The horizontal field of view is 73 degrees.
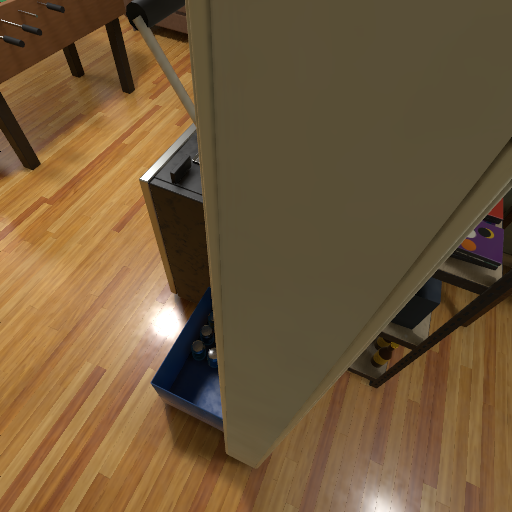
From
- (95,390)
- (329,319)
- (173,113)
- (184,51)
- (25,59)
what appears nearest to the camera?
(329,319)

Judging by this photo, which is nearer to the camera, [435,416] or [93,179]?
[435,416]

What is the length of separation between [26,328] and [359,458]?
5.589 feet

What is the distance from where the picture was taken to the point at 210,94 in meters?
0.16

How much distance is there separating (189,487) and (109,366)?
2.127ft

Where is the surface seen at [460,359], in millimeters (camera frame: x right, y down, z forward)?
(1060, 536, 1774)

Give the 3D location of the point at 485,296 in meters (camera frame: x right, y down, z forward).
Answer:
(0.619, 0.109, 0.924)

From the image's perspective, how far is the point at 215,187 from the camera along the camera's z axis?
208 millimetres

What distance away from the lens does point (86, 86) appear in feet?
9.91

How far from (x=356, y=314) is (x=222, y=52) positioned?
18.7cm

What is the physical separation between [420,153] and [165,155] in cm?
125.8

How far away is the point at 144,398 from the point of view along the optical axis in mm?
1571

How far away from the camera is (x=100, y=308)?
1.81m

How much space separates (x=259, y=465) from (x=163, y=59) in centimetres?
138.8

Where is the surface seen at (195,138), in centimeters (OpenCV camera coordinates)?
(-23.9, -46.5, 135.3)

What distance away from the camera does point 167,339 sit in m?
1.74

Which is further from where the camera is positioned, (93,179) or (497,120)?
(93,179)

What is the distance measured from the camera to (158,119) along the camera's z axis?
2807 mm

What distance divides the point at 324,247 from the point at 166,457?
61.36 inches

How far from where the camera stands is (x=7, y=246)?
2002mm

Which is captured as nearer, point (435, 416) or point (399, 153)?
point (399, 153)

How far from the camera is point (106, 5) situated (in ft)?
7.89

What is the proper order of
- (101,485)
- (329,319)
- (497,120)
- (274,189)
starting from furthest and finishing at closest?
(101,485)
(329,319)
(274,189)
(497,120)
